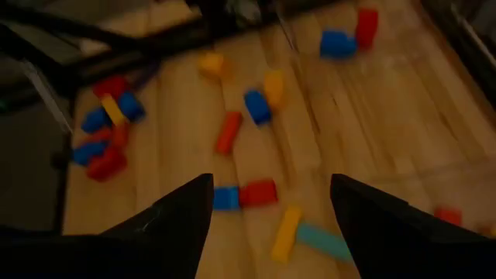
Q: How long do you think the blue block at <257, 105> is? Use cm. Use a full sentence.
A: A ruler laid along the blue block at <257, 105> would read about 5.8 cm.
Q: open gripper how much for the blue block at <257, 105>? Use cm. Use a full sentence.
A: A grasp on the blue block at <257, 105> requires a jaw opening of about 3.1 cm.
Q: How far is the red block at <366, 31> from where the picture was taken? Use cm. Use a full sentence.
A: The camera's distance to the red block at <366, 31> comes out to 40.4 cm.
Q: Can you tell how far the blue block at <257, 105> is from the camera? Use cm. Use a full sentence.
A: From the viewpoint of this photo, the blue block at <257, 105> is 40.4 cm away.
